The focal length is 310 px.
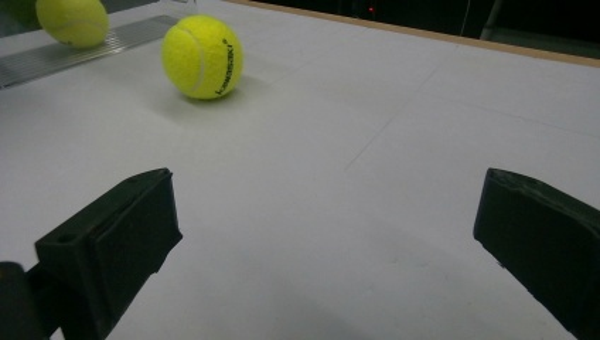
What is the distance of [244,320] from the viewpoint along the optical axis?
0.416 feet

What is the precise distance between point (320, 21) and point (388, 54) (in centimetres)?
14.8

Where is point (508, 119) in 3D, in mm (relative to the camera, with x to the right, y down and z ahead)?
(167, -41, 242)

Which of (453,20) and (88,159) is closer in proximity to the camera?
(88,159)

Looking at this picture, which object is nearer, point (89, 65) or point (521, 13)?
point (89, 65)

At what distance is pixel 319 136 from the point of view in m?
0.226

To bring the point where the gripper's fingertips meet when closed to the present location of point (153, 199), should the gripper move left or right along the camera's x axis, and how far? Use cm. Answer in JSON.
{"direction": "left", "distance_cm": 4.6}

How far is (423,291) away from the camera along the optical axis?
0.447 feet

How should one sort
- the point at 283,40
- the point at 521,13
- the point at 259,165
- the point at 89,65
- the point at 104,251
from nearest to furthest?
the point at 104,251, the point at 259,165, the point at 89,65, the point at 283,40, the point at 521,13

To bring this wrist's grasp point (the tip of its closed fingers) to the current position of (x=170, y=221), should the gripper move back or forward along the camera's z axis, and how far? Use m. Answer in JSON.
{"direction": "back", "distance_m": 0.027}

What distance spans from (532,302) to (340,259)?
84 mm

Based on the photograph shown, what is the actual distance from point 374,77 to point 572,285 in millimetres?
264

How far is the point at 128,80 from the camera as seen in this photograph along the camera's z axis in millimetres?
303

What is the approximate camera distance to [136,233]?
70mm

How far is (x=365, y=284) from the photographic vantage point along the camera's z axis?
139mm

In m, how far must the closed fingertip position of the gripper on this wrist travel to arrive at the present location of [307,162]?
0.094

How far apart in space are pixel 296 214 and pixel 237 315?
0.061 m

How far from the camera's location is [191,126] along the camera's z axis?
0.238 m

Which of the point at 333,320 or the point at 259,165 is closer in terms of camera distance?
the point at 333,320

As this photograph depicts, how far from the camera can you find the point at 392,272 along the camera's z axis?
0.469 ft

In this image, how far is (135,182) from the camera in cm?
8.0

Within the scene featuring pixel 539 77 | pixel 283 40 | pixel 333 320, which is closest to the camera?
pixel 333 320

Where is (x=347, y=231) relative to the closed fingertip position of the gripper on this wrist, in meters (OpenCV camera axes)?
(0.016, 0.024, 0.049)

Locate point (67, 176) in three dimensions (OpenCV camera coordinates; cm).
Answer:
(-14.9, 0.4, 19.6)

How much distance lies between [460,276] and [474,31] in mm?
1515

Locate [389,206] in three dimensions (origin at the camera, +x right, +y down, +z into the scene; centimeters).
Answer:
(5.2, 2.0, 17.5)

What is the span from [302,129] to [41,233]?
169 millimetres
